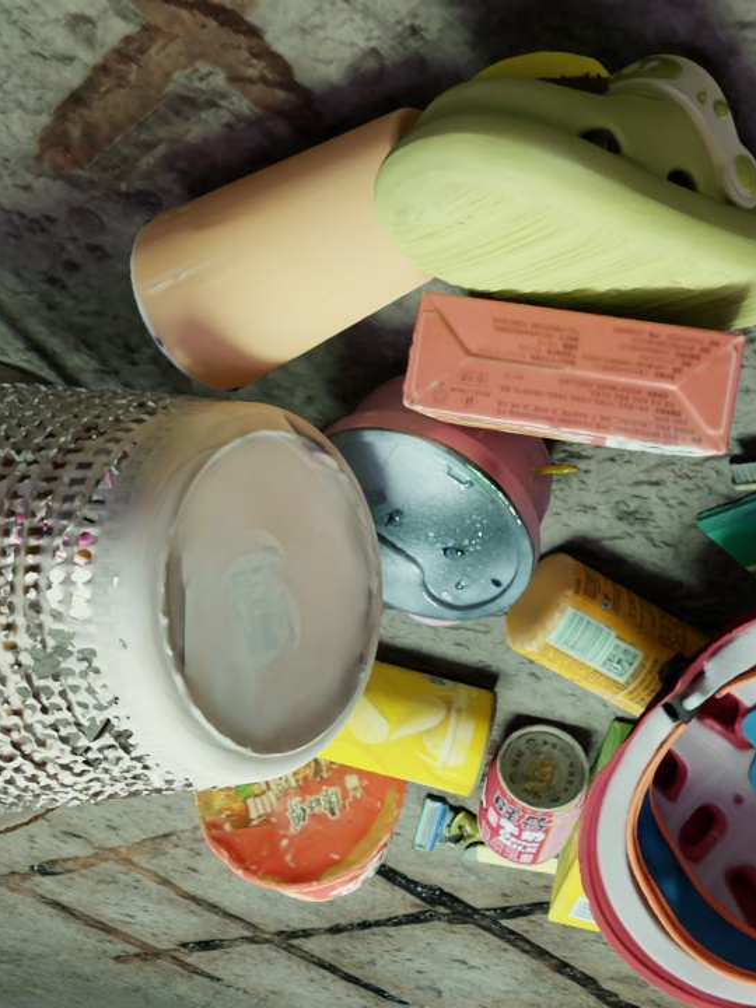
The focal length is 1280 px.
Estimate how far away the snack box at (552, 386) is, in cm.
49.8
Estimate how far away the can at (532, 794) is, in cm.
85.7
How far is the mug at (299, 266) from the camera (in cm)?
49.9
